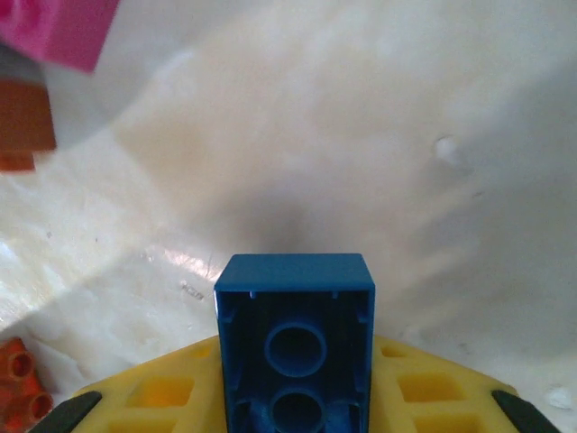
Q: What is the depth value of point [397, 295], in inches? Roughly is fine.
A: 4 in.
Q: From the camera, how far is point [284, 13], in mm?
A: 92 mm.
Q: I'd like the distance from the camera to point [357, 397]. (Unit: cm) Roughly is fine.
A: 8 cm.
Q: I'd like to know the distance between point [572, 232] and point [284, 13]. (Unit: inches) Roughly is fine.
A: 4 in.
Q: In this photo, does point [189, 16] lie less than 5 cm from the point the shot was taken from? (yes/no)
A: No.
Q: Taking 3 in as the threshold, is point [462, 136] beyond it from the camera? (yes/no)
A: Yes.
